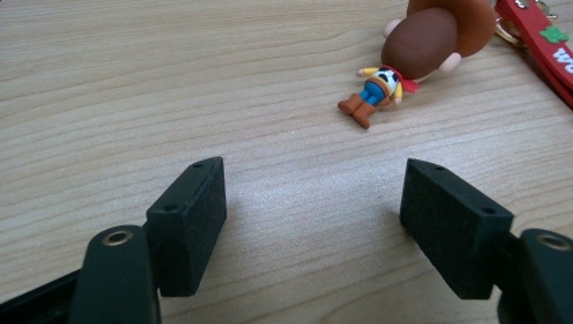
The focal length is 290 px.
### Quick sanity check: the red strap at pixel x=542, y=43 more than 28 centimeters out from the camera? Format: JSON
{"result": false}

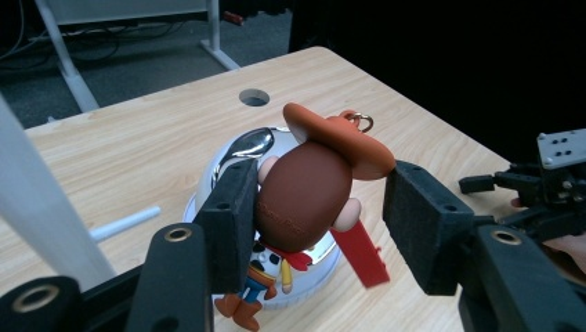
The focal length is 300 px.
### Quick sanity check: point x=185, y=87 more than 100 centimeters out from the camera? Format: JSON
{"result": false}

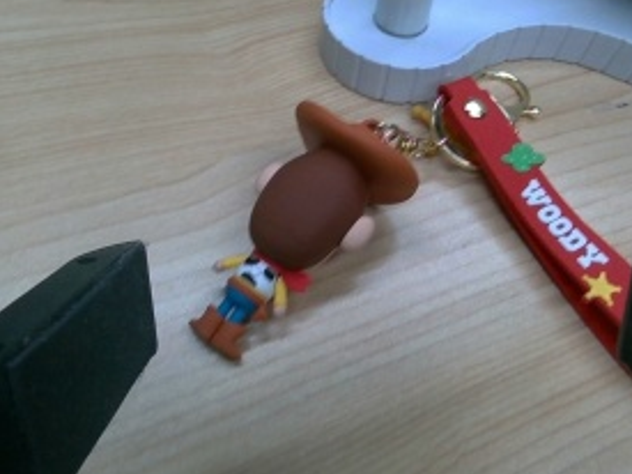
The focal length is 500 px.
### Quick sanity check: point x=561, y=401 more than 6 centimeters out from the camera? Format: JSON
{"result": true}

